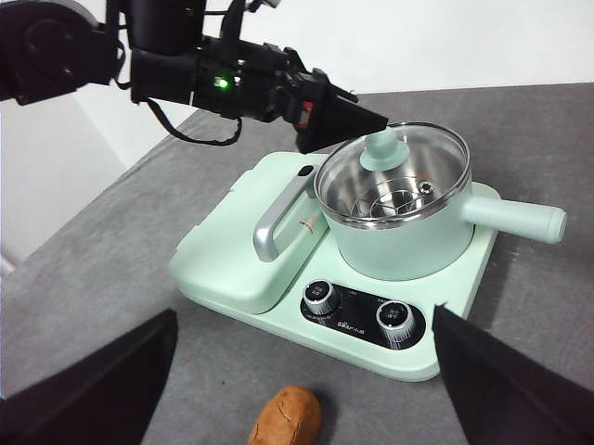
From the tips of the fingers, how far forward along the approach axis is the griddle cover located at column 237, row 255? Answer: 34.7 cm
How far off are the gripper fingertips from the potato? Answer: 29.7 cm
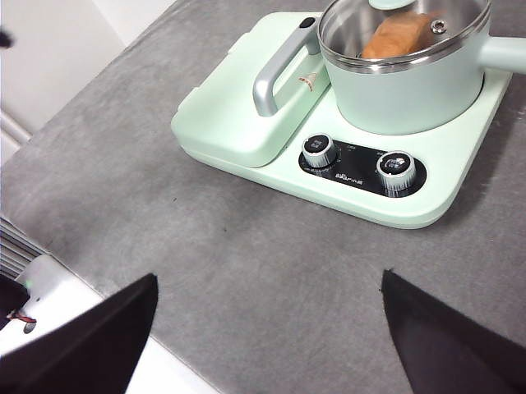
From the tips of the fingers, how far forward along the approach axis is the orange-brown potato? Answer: 27.0 cm
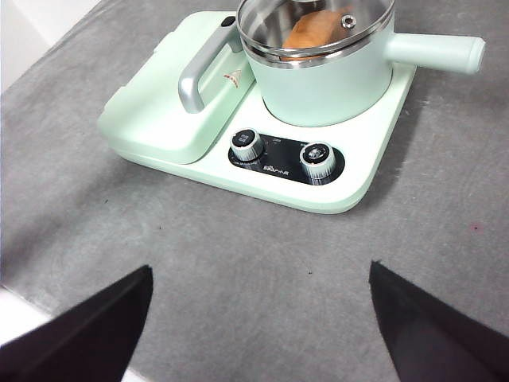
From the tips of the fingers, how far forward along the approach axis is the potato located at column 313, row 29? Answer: 28.6 cm
